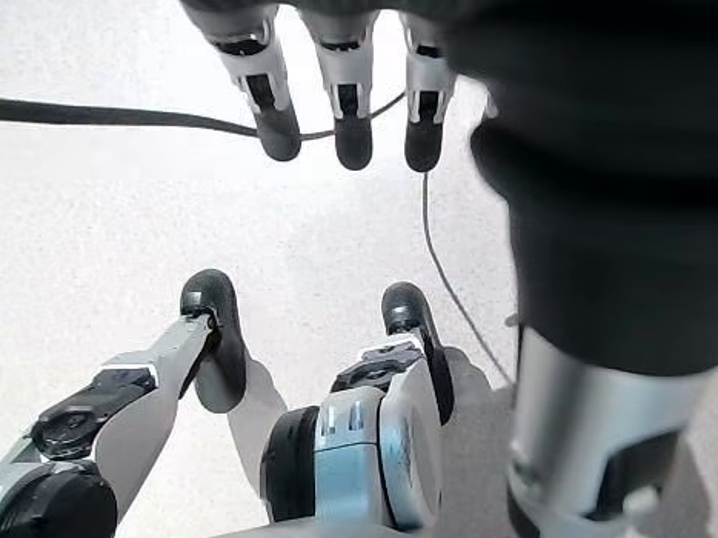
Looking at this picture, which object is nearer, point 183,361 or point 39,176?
point 183,361

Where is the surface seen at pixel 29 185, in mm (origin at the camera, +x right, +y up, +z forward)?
(-467, 118, 707)

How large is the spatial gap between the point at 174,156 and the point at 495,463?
600 mm

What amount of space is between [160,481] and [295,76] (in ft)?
2.019

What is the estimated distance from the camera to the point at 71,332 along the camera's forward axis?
0.713 meters

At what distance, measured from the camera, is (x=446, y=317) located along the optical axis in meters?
0.607

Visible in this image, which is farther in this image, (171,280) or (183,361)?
(171,280)

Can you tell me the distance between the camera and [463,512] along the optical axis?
0.631 meters

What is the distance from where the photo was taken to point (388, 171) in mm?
615

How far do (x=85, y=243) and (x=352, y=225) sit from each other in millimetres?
387

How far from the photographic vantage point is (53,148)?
27.40 inches

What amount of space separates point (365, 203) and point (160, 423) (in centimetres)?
35.3

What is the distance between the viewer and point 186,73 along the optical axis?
25.76 inches

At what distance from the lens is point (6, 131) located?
2.318 ft

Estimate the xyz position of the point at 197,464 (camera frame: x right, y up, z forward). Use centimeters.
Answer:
(-23.8, -28.9, 69.9)

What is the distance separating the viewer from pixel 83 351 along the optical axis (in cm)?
71.2

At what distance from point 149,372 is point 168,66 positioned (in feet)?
1.424

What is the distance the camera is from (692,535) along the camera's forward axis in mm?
572

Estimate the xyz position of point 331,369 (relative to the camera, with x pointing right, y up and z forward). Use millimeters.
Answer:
(-39, -139, 648)

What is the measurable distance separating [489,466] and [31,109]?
798 millimetres
